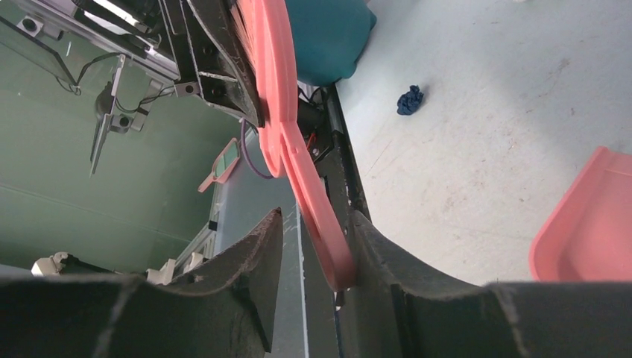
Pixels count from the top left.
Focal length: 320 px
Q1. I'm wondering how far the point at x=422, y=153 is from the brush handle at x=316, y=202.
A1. Roughly 307 mm

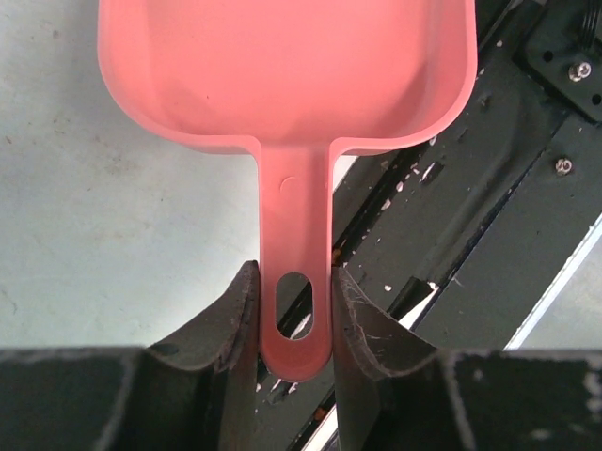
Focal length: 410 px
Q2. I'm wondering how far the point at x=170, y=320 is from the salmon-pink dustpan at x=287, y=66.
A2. Roughly 155 mm

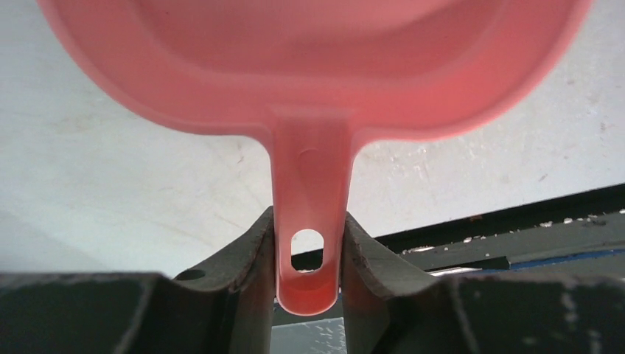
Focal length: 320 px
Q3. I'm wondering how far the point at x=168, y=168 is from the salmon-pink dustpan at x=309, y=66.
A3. Roughly 111 mm

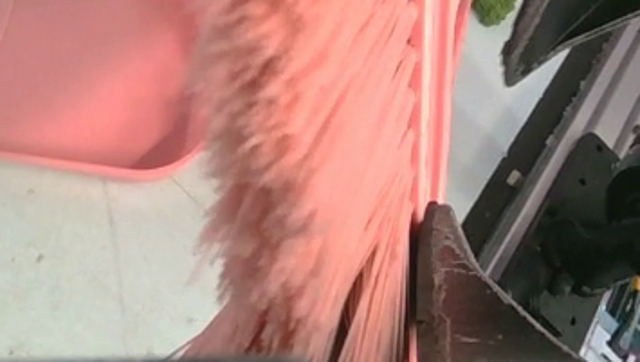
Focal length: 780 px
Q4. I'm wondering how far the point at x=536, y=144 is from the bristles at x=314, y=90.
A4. Roughly 516 mm

